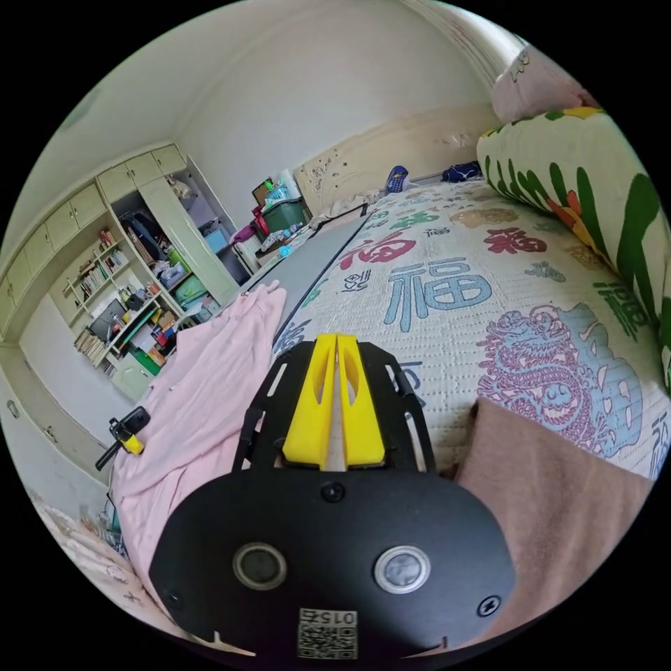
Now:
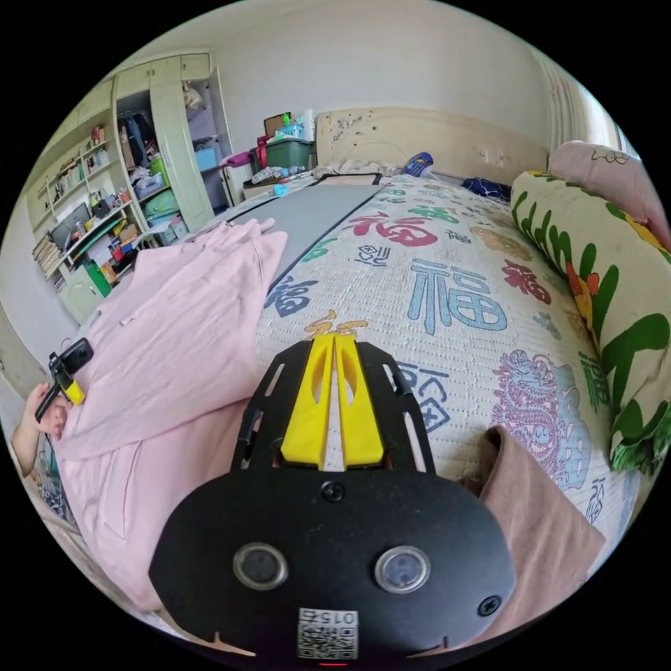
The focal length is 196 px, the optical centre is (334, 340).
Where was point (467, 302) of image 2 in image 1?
[444, 288]
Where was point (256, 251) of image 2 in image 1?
[261, 310]
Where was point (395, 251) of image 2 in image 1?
[375, 270]
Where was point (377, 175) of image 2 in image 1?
[364, 206]
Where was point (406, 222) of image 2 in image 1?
[385, 240]
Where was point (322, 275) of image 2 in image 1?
[315, 313]
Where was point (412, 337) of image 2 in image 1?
[386, 340]
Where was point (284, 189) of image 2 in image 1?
[289, 248]
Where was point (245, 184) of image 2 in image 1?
[257, 254]
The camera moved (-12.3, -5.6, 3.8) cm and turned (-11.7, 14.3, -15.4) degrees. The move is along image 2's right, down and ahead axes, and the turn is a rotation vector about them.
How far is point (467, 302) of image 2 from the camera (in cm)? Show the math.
Same point in image 1: (444, 288)
Lens distortion: too large to triangulate
Depth ≈ 38.1 cm
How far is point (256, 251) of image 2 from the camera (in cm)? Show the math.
Same point in image 1: (261, 310)
Lens distortion: too large to triangulate
Depth ≈ 48.4 cm
